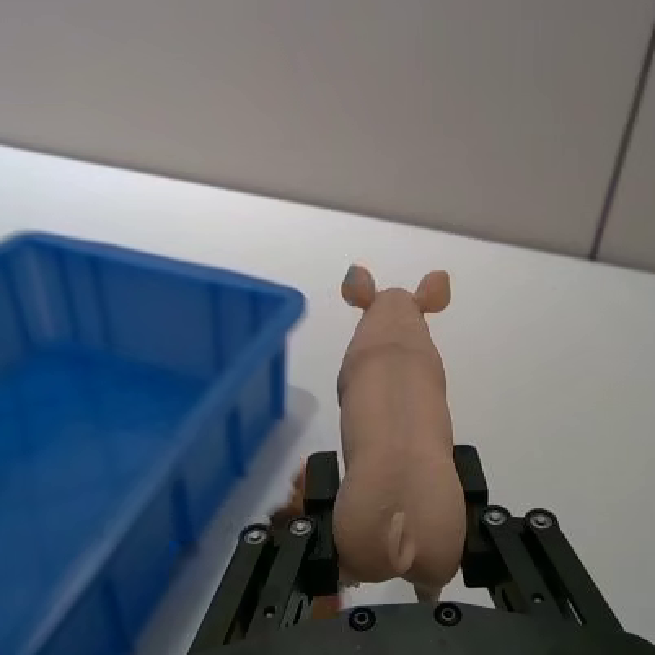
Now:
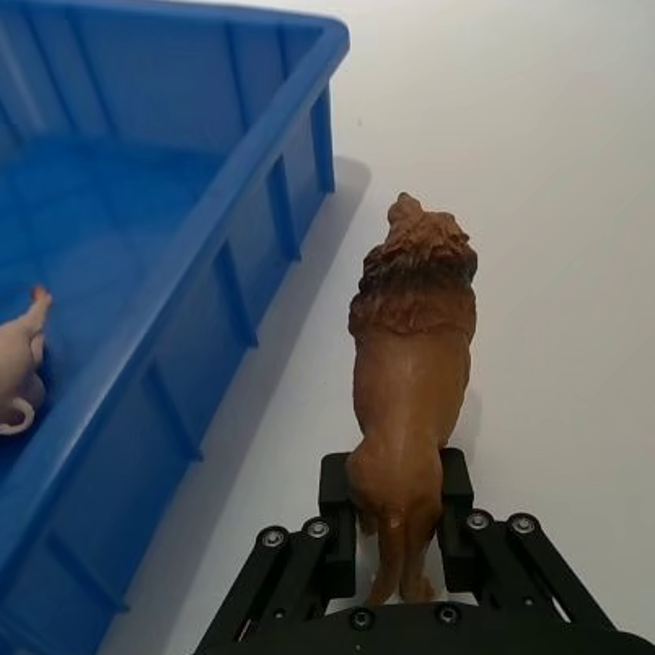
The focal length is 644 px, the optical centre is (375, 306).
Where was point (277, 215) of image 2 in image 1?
[230, 443]
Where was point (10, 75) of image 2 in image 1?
[35, 297]
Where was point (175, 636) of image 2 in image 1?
out of view
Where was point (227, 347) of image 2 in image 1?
[171, 554]
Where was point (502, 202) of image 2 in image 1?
hidden
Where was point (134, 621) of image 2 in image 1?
out of view
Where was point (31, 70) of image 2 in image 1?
[53, 295]
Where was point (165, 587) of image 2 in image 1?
out of view
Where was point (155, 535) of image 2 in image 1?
out of view
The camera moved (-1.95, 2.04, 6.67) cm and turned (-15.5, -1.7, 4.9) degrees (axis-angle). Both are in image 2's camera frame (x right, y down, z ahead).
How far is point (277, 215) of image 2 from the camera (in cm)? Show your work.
Match in image 1: (230, 443)
Lens distortion: small
Without the rotation = (230, 443) rotated by (15.5, 1.7, -4.9) degrees = (258, 277)
Parallax in y = 277 − 215 = 62 px
Pixels from centre = 277 − 306 = -29 px
Depth = (focal length × move down − pixels from centre × move ahead) / parallax = (644 × 2.04 − (-29) × 6.67) / 62 = (1313.76 − (-193.43)) / 62 = 1507.19 / 62 = 24.3 cm
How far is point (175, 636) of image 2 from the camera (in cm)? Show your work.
Match in image 1: out of view, so can't triangulate
Depth by eye ≈ 17.1 cm
